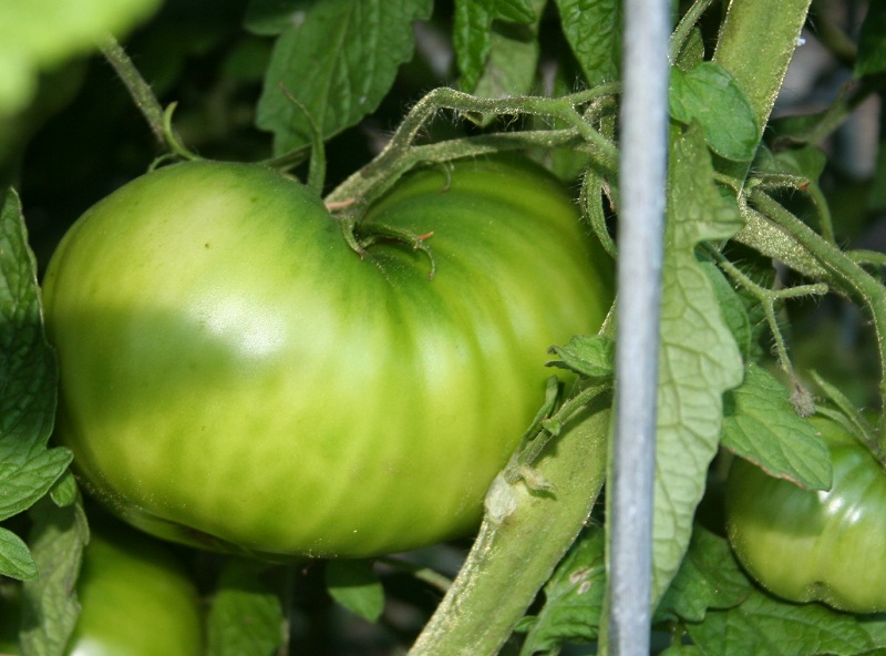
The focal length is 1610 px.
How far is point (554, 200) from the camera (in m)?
0.33
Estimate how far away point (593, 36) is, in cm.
31.1
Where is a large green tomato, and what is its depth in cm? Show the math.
Pixel: (310, 351)
Edges: (62, 391), (607, 307)
Span in pixels = sqrt((607 - 62)**2 + (391 - 307)**2) = 551 px
True span ~ 10.0 cm
Depth = focal length * true span / span in pixels = 1610 * 10.0 / 551 = 29.2 cm
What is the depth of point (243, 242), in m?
0.29
